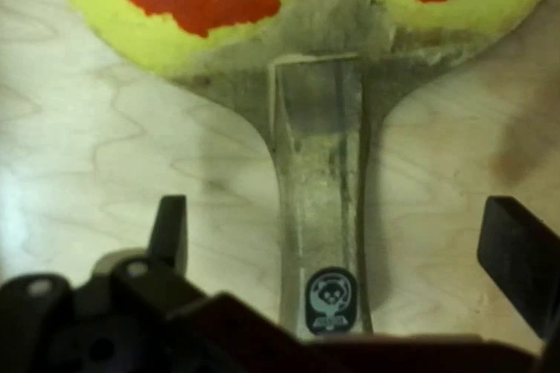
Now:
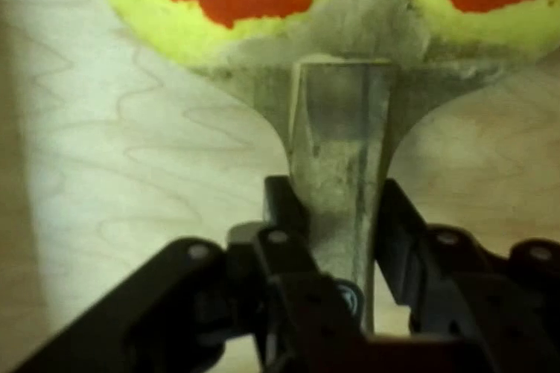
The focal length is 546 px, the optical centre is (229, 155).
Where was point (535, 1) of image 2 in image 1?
moved
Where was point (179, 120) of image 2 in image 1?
[164, 171]
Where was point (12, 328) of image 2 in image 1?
out of view
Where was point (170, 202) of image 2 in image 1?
hidden
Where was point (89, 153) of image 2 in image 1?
[60, 208]
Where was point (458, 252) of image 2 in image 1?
on the gripper
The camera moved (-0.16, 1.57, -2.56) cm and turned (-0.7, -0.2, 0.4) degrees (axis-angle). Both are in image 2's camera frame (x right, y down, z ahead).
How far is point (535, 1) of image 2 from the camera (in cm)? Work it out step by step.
Same point in image 1: it moved, so can't triangulate
Estimated depth ≈ 13.0 cm
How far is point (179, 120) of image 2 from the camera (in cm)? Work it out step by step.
Same point in image 1: (164, 171)
Lens distortion: small
Without the rotation = (164, 171) rotated by (0.7, 0.2, -0.4) degrees = (166, 165)
Parallax in y = 165 − 120 = 45 px
Pixels from centre = 165 − 155 = 10 px
Depth = (focal length × move down − pixels from centre × move ahead) ÷ parallax = (546 × 1.57 − 10 × (-2.56)) ÷ 45 = (857.22 − (-25.6)) ÷ 45 = 882.82 ÷ 45 = 19.6 cm
